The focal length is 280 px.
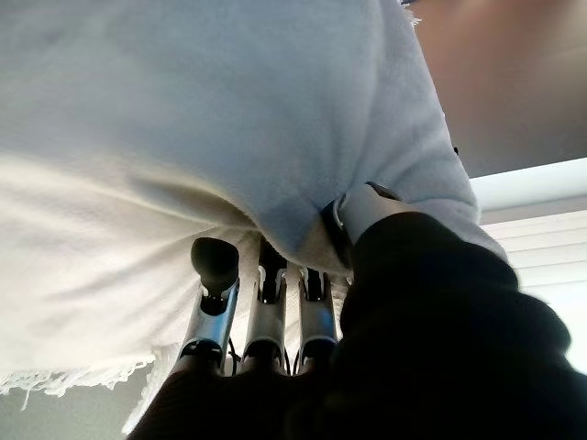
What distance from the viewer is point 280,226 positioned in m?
0.10

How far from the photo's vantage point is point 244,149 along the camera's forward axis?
98 mm

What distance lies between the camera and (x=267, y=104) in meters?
0.10

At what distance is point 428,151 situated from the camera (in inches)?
4.76

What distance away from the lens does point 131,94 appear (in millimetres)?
92

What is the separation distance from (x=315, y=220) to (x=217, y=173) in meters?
0.04

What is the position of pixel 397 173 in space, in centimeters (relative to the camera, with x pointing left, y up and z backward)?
(-4.3, 2.1, -11.5)

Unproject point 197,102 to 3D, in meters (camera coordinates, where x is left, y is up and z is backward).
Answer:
(0.031, 0.041, -0.095)

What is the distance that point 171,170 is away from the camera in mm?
95

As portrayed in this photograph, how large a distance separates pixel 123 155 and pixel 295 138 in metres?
0.06

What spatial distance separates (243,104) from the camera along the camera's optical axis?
0.321 feet

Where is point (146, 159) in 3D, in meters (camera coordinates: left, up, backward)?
(0.048, 0.022, -0.094)

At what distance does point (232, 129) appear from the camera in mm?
97

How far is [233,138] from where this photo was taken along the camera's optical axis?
0.10 m
